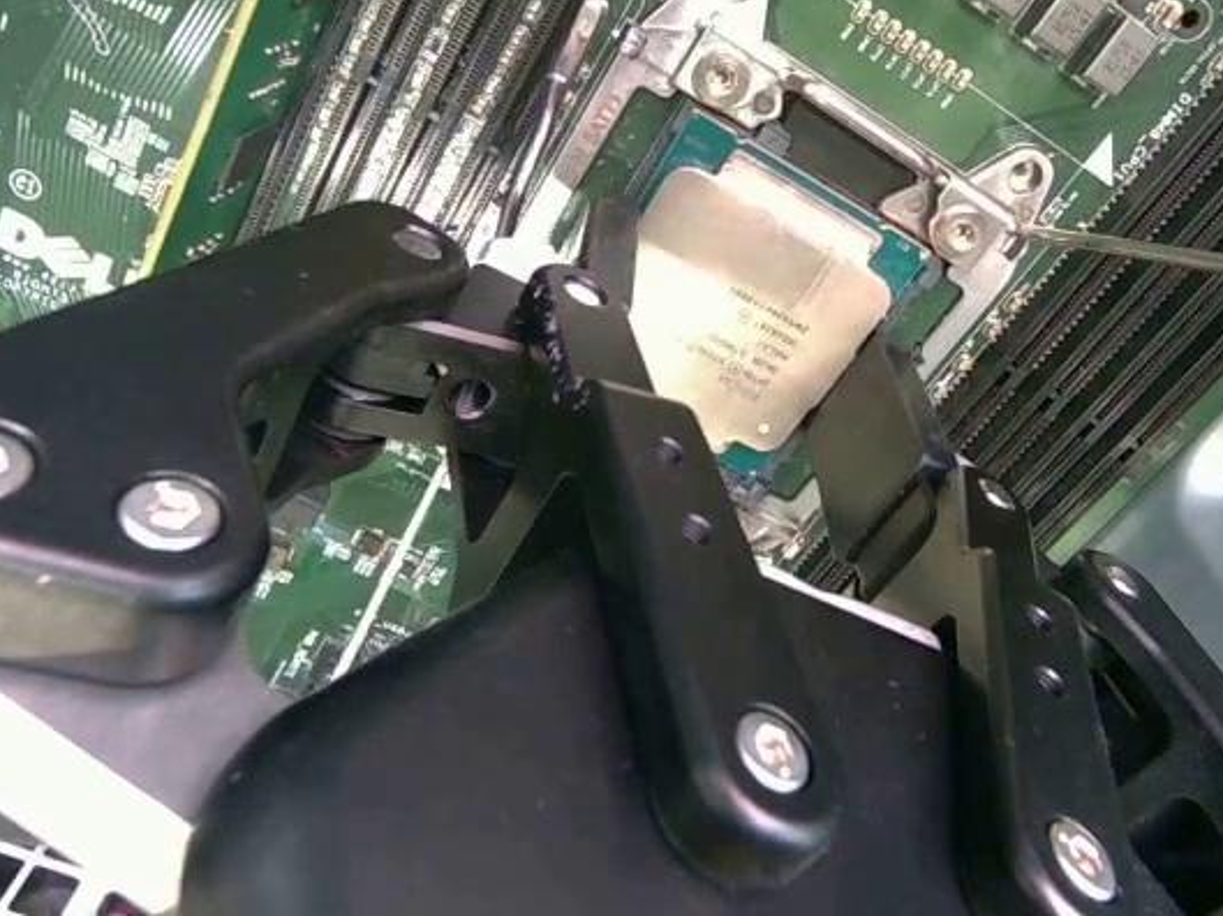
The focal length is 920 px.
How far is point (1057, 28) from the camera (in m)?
0.136
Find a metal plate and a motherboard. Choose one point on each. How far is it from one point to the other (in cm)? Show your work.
Metal plate: at (761, 297), depth: about 15.1 cm
Motherboard: at (752, 24), depth: about 13.8 cm
Offset across the image: about 4.1 cm
Depth offset = 15.1 - 13.8 = 1.3 cm
Total distance = sqrt(offset across the image^2 + depth offset^2) = sqrt(4.1^2 + 1.3^2) = 4.3 cm
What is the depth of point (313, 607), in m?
0.193
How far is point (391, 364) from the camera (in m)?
0.102
